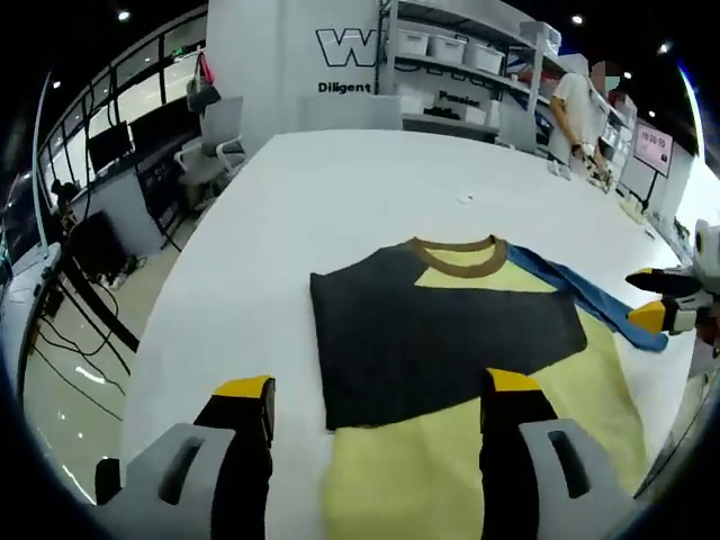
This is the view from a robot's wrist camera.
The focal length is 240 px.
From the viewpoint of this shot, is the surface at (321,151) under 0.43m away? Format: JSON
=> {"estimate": false}
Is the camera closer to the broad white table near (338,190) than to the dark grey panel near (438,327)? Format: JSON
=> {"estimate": false}
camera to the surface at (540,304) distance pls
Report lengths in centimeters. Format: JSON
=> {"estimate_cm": 22.1}
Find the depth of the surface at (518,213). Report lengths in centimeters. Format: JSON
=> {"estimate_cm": 38.6}
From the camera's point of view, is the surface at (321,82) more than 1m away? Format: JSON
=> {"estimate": true}
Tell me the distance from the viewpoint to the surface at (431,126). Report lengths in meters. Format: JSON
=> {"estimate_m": 1.999}
